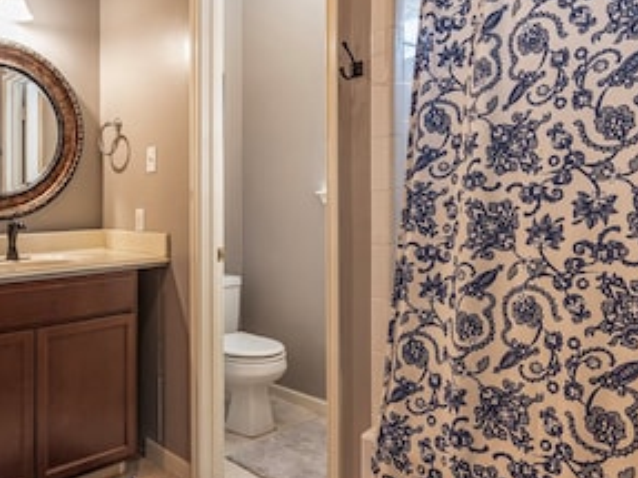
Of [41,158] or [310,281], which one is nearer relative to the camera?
[41,158]

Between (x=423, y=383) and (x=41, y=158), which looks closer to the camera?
(x=423, y=383)

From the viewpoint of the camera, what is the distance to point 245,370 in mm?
2732

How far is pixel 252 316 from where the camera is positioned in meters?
3.49

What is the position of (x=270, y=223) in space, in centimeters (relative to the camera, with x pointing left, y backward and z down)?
(32, -335, -10)

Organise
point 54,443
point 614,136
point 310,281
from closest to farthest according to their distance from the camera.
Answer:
point 614,136 < point 54,443 < point 310,281

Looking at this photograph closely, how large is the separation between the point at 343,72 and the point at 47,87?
4.87 ft

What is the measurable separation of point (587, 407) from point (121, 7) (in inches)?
90.1

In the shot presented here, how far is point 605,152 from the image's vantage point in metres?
1.36

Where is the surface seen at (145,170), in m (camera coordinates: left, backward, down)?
(0.79, -2.42, -0.31)

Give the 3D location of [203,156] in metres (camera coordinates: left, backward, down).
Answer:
(0.47, -2.18, -0.33)

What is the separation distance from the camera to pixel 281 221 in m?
3.30

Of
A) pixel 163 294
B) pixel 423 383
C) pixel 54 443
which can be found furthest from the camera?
pixel 163 294

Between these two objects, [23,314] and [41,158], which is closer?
[23,314]

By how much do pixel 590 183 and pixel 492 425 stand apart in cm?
60

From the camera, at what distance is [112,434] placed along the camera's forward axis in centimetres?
222

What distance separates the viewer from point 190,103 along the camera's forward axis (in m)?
2.15

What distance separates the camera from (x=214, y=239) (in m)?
2.25

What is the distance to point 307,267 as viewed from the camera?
3.20m

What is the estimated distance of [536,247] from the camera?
144 centimetres

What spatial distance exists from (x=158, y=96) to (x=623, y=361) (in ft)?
5.87

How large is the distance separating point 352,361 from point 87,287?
40.1 inches

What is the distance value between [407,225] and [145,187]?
4.30 ft
